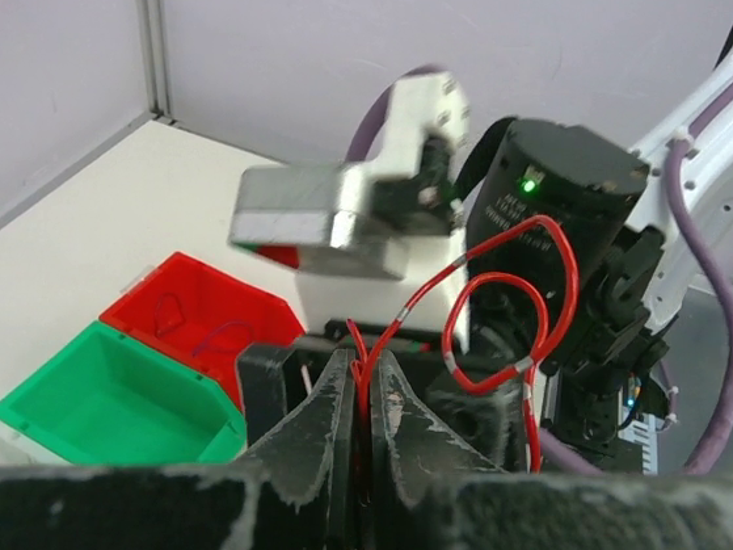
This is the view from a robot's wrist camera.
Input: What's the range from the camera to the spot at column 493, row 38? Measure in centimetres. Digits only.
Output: 76.4
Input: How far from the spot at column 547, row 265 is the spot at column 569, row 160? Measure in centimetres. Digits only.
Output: 4.0
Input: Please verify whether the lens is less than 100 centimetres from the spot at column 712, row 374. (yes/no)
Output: Yes.
